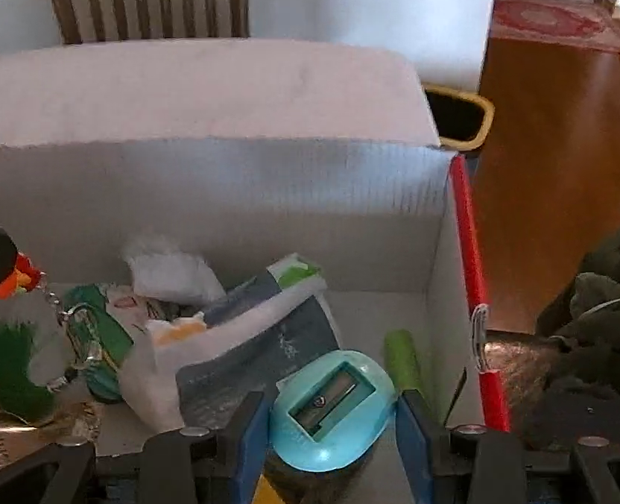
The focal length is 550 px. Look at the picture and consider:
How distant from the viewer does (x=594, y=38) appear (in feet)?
7.344

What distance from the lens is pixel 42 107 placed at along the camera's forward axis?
0.505 meters

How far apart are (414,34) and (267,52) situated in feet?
2.728

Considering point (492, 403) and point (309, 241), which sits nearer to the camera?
point (492, 403)

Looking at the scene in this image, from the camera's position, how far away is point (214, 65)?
0.537 m

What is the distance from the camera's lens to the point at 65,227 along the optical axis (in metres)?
0.313

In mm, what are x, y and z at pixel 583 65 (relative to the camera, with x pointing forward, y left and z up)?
(2068, -1145, 802)

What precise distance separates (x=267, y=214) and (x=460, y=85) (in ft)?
3.953

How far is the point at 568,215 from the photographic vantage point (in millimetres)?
1476

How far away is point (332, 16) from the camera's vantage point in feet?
4.062

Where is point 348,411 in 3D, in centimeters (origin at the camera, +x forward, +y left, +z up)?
(13.8, -1.0, -4.1)

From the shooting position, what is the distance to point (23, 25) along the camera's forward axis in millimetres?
1230

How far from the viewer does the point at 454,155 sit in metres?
0.262

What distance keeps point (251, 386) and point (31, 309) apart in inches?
6.84

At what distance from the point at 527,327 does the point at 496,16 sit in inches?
67.38

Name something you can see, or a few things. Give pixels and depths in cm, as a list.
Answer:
- green stick [403,364]: 28.7 cm
- white cardboard box [204,193]: 29.3 cm
- teal pencil sharpener [331,413]: 13.9 cm
- white table [159,89]: 51.1 cm

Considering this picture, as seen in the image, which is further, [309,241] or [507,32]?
[507,32]
